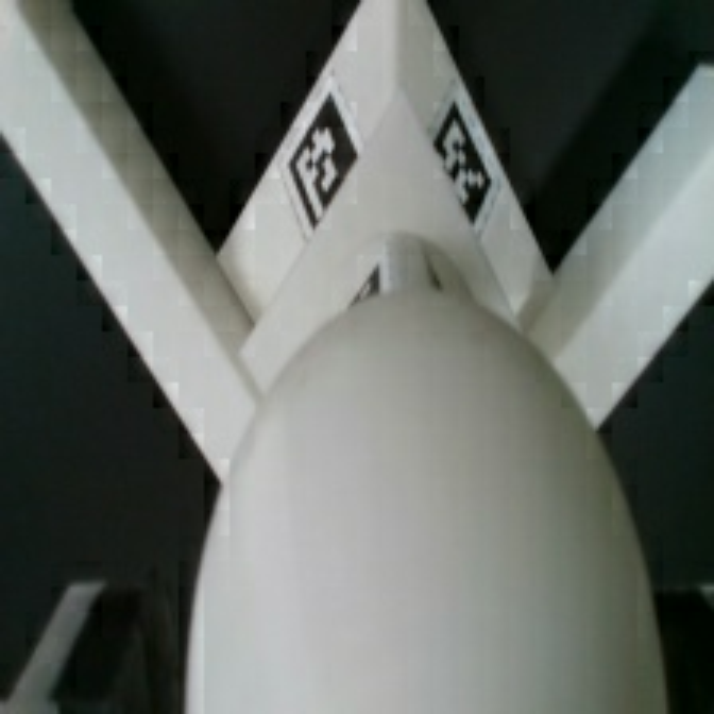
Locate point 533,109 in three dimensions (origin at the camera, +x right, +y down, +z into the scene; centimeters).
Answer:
(6.1, -4.8, 17.8)

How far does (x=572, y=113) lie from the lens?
0.586 feet

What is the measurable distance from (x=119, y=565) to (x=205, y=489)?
1.68 inches

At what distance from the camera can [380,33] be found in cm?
16.1

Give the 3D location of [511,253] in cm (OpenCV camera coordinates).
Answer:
(5.1, -1.9, 17.3)

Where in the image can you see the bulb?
[415,511]

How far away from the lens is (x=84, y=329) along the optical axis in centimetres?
19.3

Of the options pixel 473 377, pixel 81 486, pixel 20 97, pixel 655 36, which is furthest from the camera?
pixel 81 486

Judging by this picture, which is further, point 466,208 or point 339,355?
point 466,208

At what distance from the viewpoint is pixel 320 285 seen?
5.00 inches

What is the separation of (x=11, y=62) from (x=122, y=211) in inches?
1.48

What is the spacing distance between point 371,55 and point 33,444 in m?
0.16

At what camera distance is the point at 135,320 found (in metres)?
0.16

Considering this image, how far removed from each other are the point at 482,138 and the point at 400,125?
2.40 inches

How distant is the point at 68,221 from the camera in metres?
0.15

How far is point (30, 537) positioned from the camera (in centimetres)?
20.9

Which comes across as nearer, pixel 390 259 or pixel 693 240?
pixel 390 259

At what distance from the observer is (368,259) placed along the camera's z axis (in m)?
0.12
